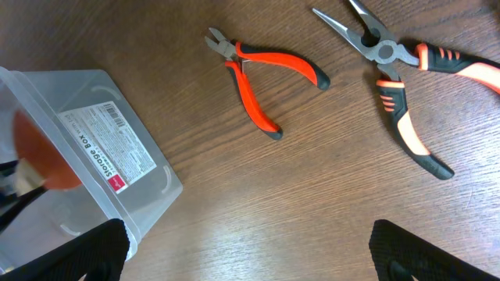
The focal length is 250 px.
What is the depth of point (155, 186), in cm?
26.1
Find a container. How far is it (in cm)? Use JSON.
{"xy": [56, 96], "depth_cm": 21.1}
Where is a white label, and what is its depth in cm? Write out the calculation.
Position in the image: (98, 126)
Edge pixels: (85, 108), (136, 180)
Span in pixels = √((136 − 85)² + (180 − 108)²) = 88 px
Physical span ≈ 8.1 cm
Distance = focal length × physical span ÷ span in pixels = 250 × 8.1 ÷ 88 = 23.0 cm
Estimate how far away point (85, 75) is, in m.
0.25
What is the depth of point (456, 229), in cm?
21.8
